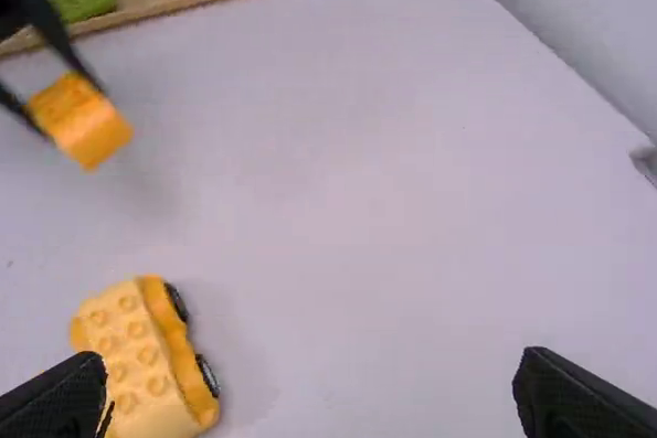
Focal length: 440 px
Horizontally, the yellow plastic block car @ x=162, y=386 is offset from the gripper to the left.
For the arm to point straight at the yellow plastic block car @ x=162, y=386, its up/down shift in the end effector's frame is 93 mm down.
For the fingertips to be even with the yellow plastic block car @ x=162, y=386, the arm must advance 81 mm.
